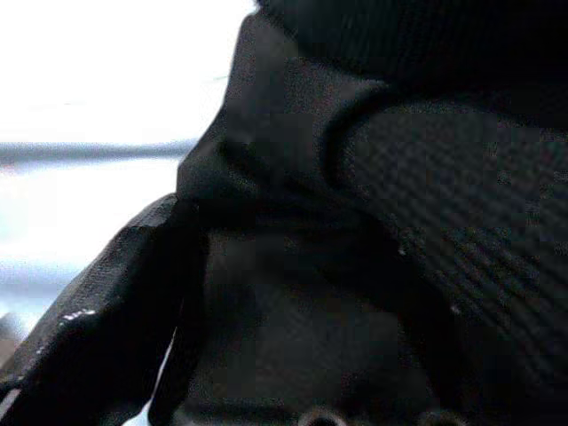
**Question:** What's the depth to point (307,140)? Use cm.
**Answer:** Approximately 6.2 cm.

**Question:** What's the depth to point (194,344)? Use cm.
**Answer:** That's 8.0 cm.

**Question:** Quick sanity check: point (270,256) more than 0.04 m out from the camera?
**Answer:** Yes.

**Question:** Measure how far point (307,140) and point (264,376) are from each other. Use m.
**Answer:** Straight line: 0.049 m.

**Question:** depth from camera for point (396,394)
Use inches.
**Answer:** It's roughly 2.9 in from the lens.

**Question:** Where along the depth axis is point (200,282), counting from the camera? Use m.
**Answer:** That's 0.089 m.

